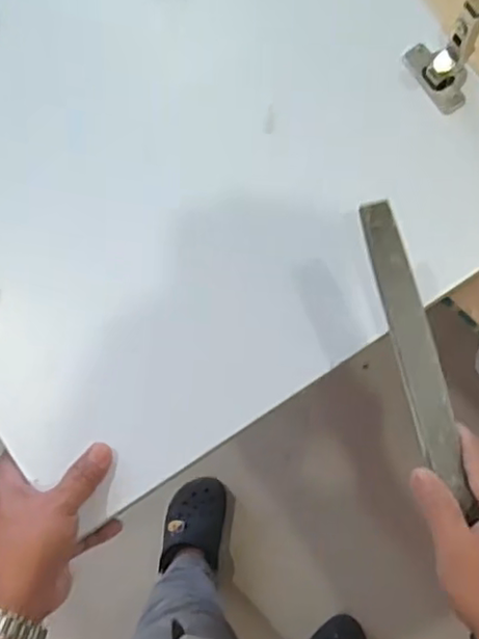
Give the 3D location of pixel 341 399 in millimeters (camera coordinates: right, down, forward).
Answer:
(193, 156, 1265)

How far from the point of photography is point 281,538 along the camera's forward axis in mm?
1253

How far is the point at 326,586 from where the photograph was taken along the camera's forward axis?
1211 millimetres

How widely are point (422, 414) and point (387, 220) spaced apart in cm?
13.1

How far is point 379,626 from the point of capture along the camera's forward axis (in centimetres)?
115.1

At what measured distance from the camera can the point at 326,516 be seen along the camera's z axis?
1246 millimetres

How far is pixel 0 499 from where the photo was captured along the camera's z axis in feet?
1.490

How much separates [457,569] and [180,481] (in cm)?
90.0

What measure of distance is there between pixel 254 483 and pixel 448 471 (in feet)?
2.837

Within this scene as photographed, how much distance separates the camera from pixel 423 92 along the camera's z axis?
22.70 inches

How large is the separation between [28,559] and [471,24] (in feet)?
1.595

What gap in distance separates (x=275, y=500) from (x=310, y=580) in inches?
6.54

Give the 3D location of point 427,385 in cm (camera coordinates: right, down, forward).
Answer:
(12.8, 4.7, 45.6)

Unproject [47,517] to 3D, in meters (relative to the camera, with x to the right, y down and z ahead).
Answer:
(-0.129, 0.134, 0.438)

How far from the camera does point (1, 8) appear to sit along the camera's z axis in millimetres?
612

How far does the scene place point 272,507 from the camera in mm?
1268

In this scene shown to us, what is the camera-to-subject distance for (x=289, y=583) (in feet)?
4.026
